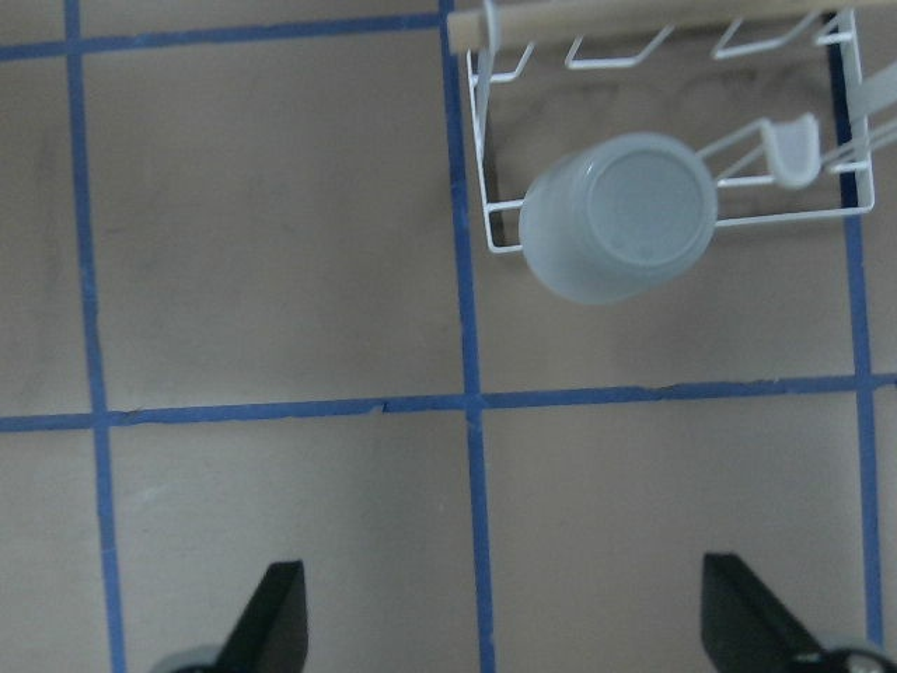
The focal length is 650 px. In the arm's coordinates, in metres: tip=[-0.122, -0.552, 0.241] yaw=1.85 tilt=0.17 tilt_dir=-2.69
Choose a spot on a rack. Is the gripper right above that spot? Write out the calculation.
Rack: at (484, 168)
Where the gripper would land: (484, 450)
Offset right in the picture ≈ 0.004 m
Offset up in the picture ≈ 0.176 m
Picture right, in the arm's axes = (cos(yaw), sin(yaw)) = (cos(1.85), sin(1.85)) = (-0.276, 0.961)
Picture up, in the arm's axes = (-sin(yaw), cos(yaw)) = (-0.961, -0.276)
Move = offset right · picture right + offset up · picture up = 0.004 · (-0.276, 0.961) + 0.176 · (-0.961, -0.276) = (-0.170, -0.045) m
New position = tip + move = (-0.122, -0.552) + (-0.170, -0.045) = (-0.292, -0.597) m
Distance to move = √((-0.170)² + (-0.045)²) = 0.176 m
Lined up (within 0.02 m)? 0.176 ≥ 0.02, so no
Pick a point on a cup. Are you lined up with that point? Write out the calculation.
Cup: at (622, 216)
Where the gripper would land: (484, 450)
Offset right in the picture ≈ 0.053 m
Offset up in the picture ≈ 0.109 m
Picture right, in the arm's axes = (cos(yaw), sin(yaw)) = (cos(1.85), sin(1.85)) = (-0.276, 0.961)
Picture up, in the arm's axes = (-sin(yaw), cos(yaw)) = (-0.961, -0.276)
Move = offset right · picture right + offset up · picture up = 0.053 · (-0.276, 0.961) + 0.109 · (-0.961, -0.276) = (-0.119, 0.021) m
New position = tip + move = (-0.122, -0.552) + (-0.119, 0.021) = (-0.241, -0.531) m
Distance to move = √((-0.119)² + 0.021²) = 0.121 m
Lined up (within 0.02 m)? 0.121 ≥ 0.02, so no
